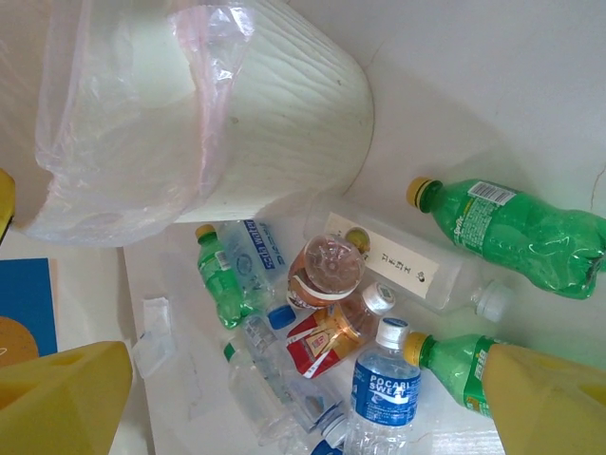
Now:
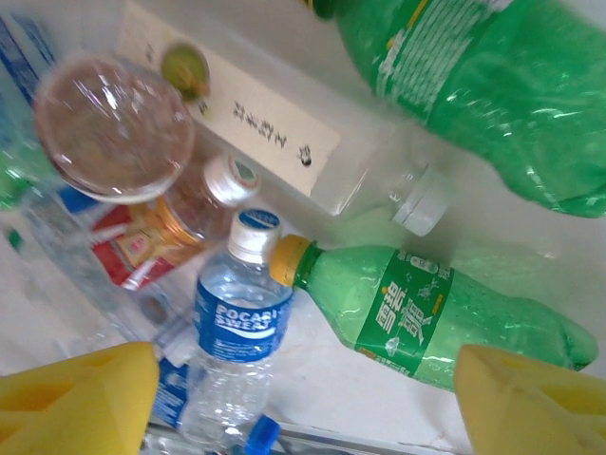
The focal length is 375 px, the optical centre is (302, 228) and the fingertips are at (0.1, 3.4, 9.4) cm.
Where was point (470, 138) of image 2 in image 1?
[505, 260]
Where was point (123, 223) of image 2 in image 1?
[311, 328]
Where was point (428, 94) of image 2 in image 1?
[478, 241]
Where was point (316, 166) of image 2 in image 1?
[427, 281]
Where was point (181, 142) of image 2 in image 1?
[359, 270]
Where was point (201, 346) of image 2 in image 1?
[357, 411]
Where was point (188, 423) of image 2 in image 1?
out of view
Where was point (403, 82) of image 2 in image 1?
[466, 237]
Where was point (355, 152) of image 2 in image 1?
[448, 272]
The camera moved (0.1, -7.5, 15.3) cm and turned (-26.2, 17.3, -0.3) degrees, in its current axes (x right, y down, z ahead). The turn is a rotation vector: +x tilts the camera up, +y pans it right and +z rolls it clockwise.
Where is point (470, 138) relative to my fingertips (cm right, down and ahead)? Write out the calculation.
In image 1: (505, 260)
Lens distortion: small
Corrected for the turn = (505, 260) rotated by (26.2, -17.3, 0.3) degrees = (383, 87)
Parallax in x = 383 - 470 = -87 px
Pixels from centre = 383 - 302 = 81 px
Depth = (focal length * move right - pixels from centre * move ahead) / parallax = (375 * 0.1 - 81 * 15.3) / (-87) = (37.5 - 1239.3) / (-87) = -1201.8 / (-87) = 13.8 cm
Right of the camera = (x - centre x) * depth / focal length = (470 - 302) * 13.8 / 375 = 6.2 cm
Down from the camera = (y - centre y) * depth / focal length = (138 - 228) * 13.8 / 375 = -3.3 cm
From the fingertips = (right, down, depth) - fingertips = (6.2, -3.3, 13.8) - (0.1, 3.4, 9.4) = (6.1, -6.7, 4.4) cm
If I closed now, would that point be between the fingertips? no
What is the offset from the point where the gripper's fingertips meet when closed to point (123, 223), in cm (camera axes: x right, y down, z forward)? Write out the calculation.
In image 1: (311, 328)
Lens distortion: small
Corrected for the turn = (311, 328) rotated by (26.2, -17.3, 0.3) degrees = (194, 152)
Parallax in x = 194 - 123 = 71 px
Pixels from centre = 194 - 302 = -108 px
Depth = (focal length * move right - pixels from centre * move ahead) / parallax = (375 * 0.1 - (-108) * 15.3) / 71 = (37.5 - (-1652.4)) / 71 = 1689.9 / 71 = 23.8 cm
Right of the camera = (x - centre x) * depth / focal length = (123 - 302) * 23.8 / 375 = -11.4 cm
Down from the camera = (y - centre y) * depth / focal length = (223 - 228) * 23.8 / 375 = -0.3 cm
From the fingertips = (right, down, depth) - fingertips = (-11.4, -0.3, 23.8) - (0.1, 3.4, 9.4) = (-11.5, -3.7, 14.4) cm
If I closed now, would that point be between the fingertips? no
